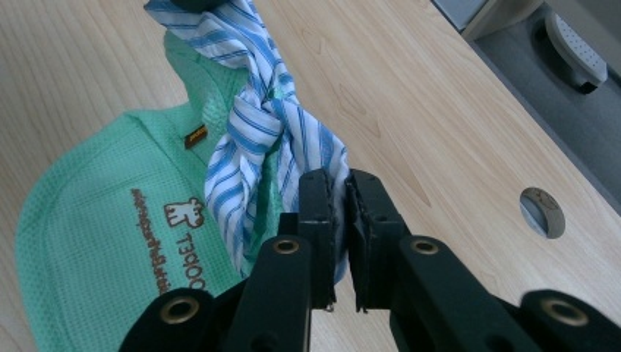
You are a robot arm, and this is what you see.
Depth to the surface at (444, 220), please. Roughly 26.0 centimeters.
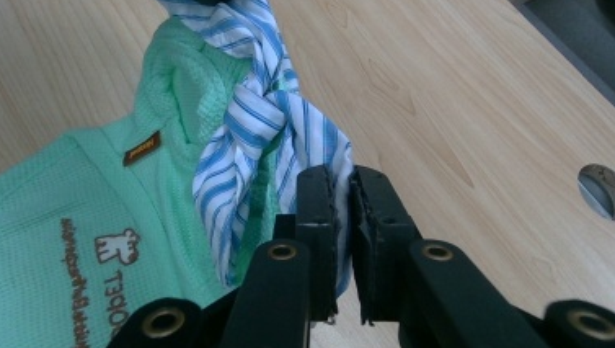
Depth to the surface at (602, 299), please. Roughly 24.5 centimeters.
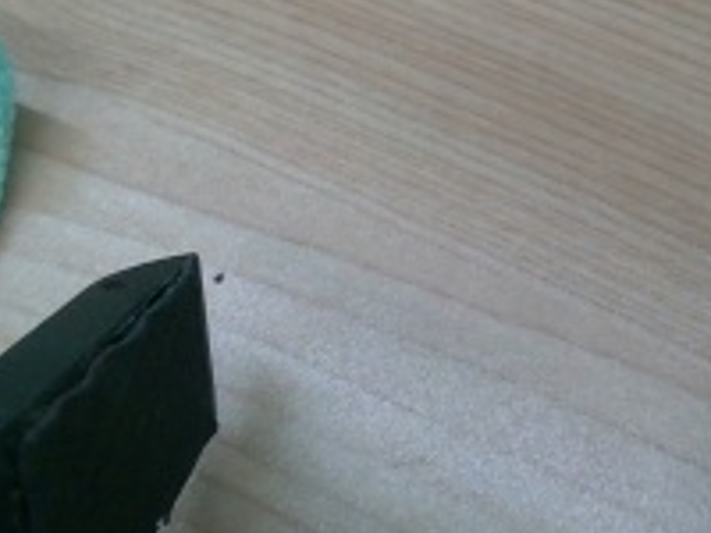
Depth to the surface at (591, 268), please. Roughly 10.8 centimeters.
